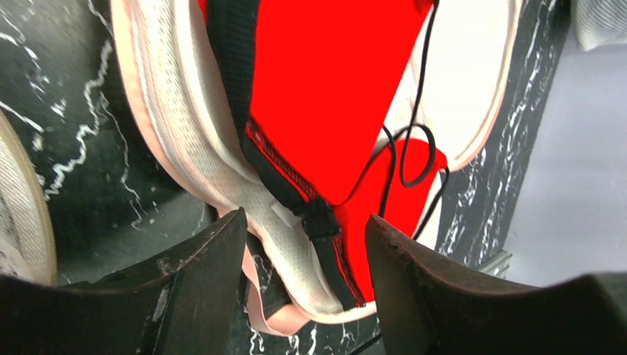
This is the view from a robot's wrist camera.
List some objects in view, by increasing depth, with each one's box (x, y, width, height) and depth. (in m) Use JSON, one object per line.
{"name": "beige mesh shoe", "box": [0, 111, 56, 174], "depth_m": 0.110}
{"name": "beige mesh shoe", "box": [404, 0, 119, 172], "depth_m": 0.312}

